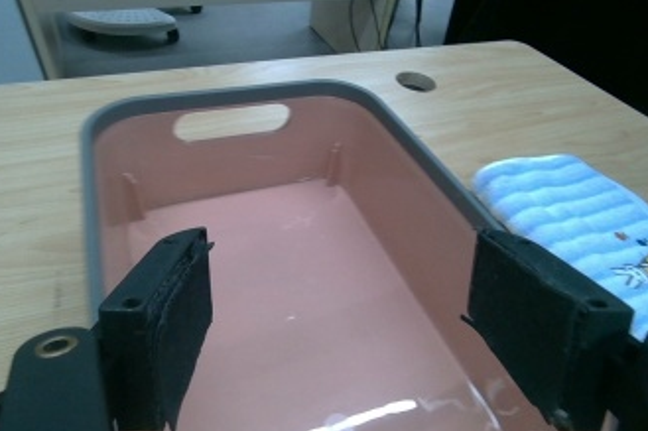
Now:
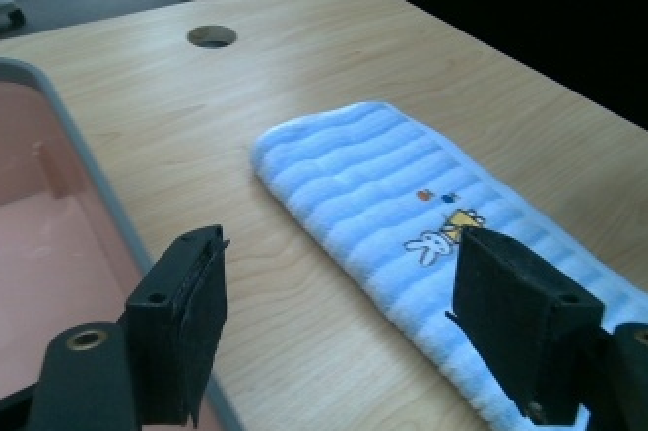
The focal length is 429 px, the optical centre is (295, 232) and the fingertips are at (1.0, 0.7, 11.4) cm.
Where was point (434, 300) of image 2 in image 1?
[645, 313]
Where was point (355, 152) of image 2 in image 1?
[560, 193]
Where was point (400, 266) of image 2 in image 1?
[613, 284]
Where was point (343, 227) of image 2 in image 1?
[561, 246]
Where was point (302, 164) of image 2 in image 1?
[519, 194]
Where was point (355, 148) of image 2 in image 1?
[559, 189]
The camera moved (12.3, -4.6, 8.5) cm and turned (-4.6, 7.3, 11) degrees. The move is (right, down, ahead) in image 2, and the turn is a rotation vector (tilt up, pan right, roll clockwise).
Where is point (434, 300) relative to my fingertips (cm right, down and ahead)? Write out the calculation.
Match in image 1: (645, 313)
Lens distortion: small
With the camera's turn undone = (645, 313) rotated by (4.6, -7.3, -11) degrees = (566, 216)
Shift in x = 566 - 434 = 132 px
Pixels from centre = 566 - 295 = 271 px
Depth = (focal length * move right - pixels from centre * move ahead) / shift = (429 * 12.3 - 271 * 8.5) / 132 = (5276.7 - 2303.5) / 132 = 2973.2 / 132 = 22.5 cm
Right of the camera = (x - centre x) * depth / focal length = (434 - 295) * 22.5 / 429 = 7.3 cm
Down from the camera = (y - centre y) * depth / focal length = (300 - 232) * 22.5 / 429 = 3.6 cm
From the fingertips = (right, down, depth) - fingertips = (7.3, 3.6, 22.5) - (1.0, 0.7, 11.4) = (6.3, 2.9, 11.1) cm
Between the fingers? no
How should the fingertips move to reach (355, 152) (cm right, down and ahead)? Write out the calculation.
Match in image 1: (560, 193)
Lens distortion: small
With the camera's turn undone = (560, 193) rotated by (4.6, -7.3, -11) degrees = (479, 119)
Shift in x = 479 - 355 = 124 px
Pixels from centre = 479 - 295 = 184 px
Depth = (focal length * move right - pixels from centre * move ahead) / shift = (429 * 12.3 - 184 * 8.5) / 124 = (5276.7 - 1564) / 124 = 3712.7 / 124 = 29.9 cm
Right of the camera = (x - centre x) * depth / focal length = (355 - 295) * 29.9 / 429 = 4.2 cm
Down from the camera = (y - centre y) * depth / focal length = (152 - 232) * 29.9 / 429 = -5.6 cm
From the fingertips = (right, down, depth) - fingertips = (4.2, -5.6, 29.9) - (1.0, 0.7, 11.4) = (3.2, -6.3, 18.5) cm
Between the fingers? no
